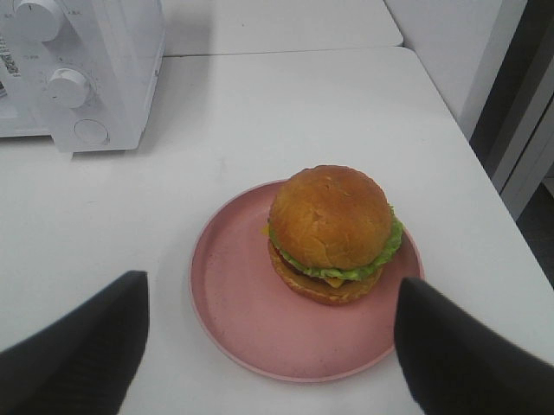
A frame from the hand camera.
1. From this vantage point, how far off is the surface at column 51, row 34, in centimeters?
39.1
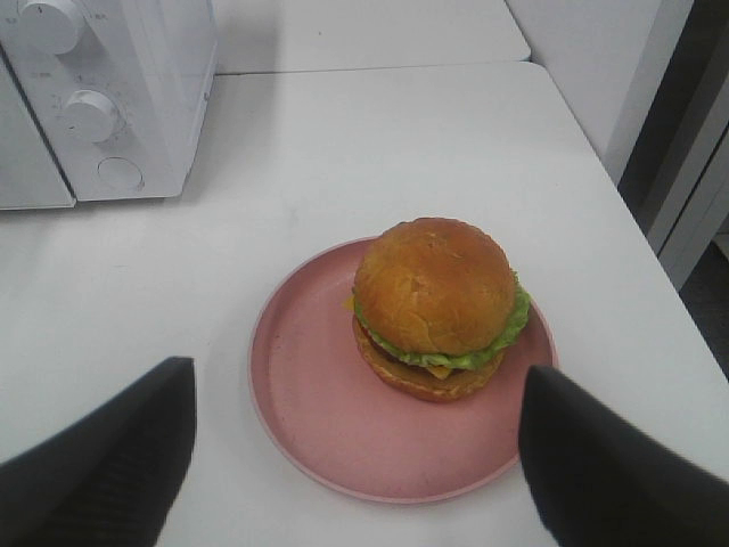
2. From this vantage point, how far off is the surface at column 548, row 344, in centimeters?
36.9
